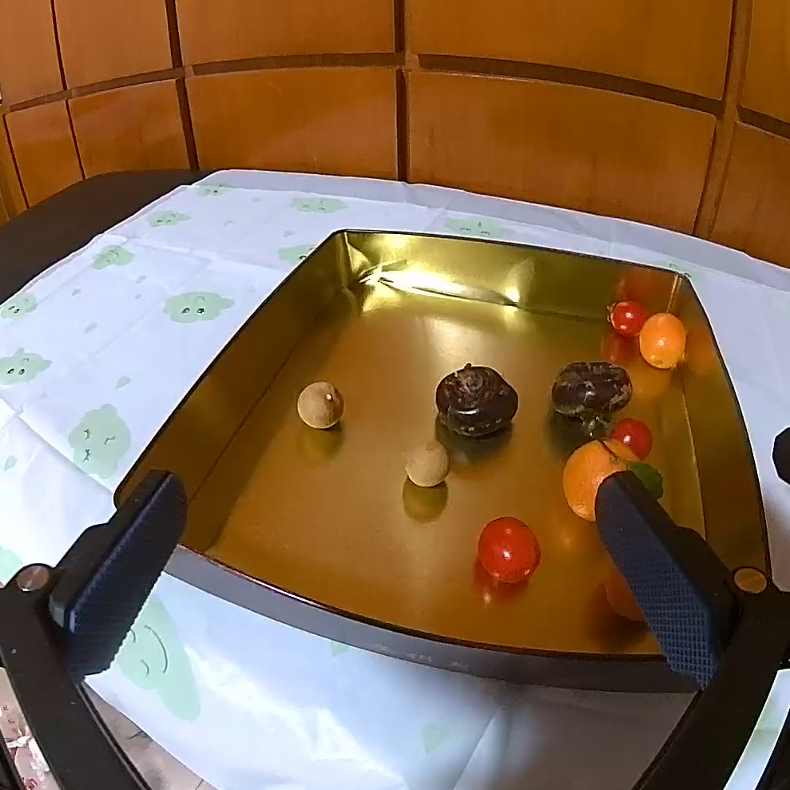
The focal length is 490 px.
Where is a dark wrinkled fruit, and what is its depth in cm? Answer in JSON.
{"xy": [475, 403], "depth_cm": 25.9}
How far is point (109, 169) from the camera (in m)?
0.853
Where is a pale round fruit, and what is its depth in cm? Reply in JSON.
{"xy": [320, 403], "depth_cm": 26.7}
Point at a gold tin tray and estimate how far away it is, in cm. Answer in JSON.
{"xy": [307, 526], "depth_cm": 23.0}
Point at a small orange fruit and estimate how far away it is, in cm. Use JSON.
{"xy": [591, 461], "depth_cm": 21.3}
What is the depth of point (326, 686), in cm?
16.3
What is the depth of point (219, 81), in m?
0.645
